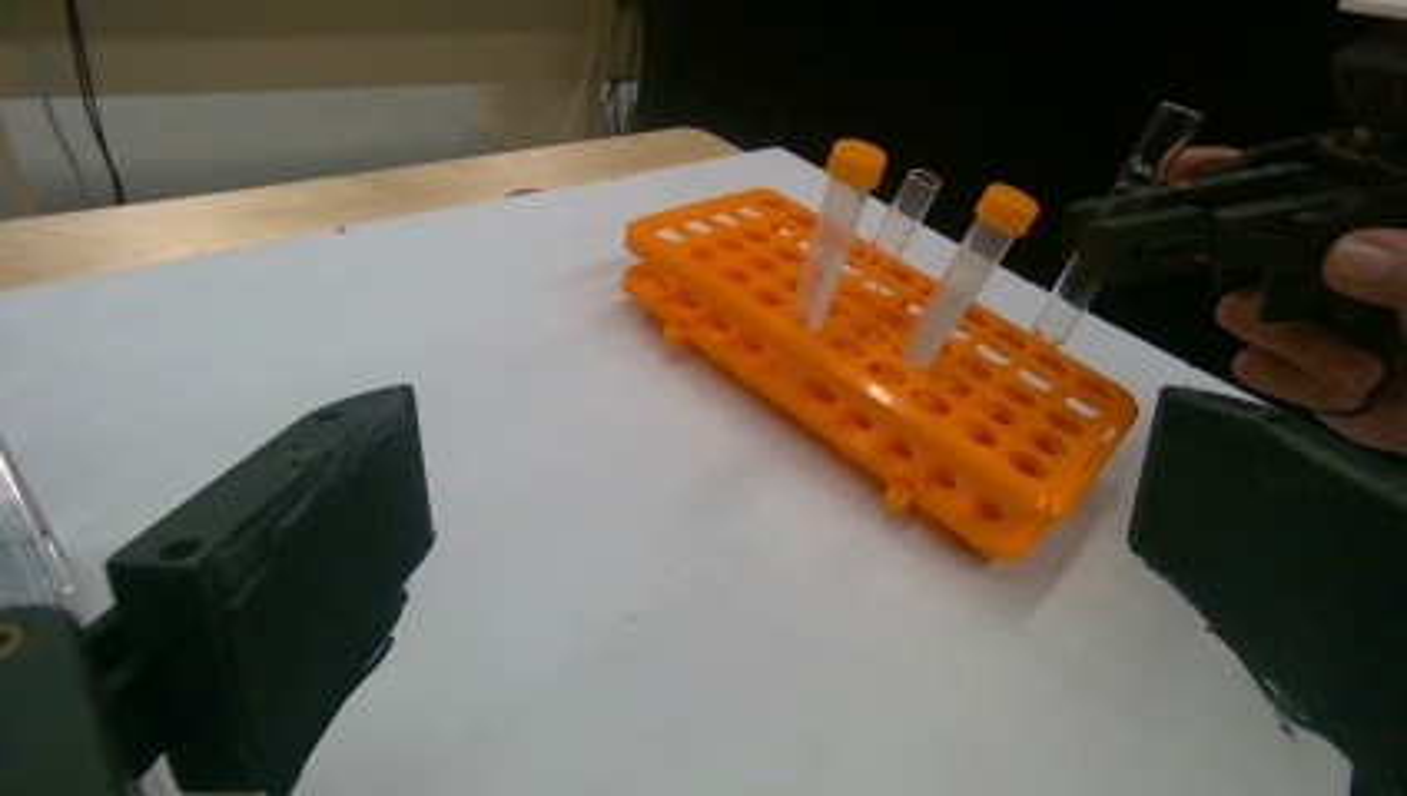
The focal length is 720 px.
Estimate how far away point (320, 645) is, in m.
0.069
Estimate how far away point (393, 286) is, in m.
0.367
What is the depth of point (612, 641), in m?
0.241
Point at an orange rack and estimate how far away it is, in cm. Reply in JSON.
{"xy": [990, 432], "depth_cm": 29.6}
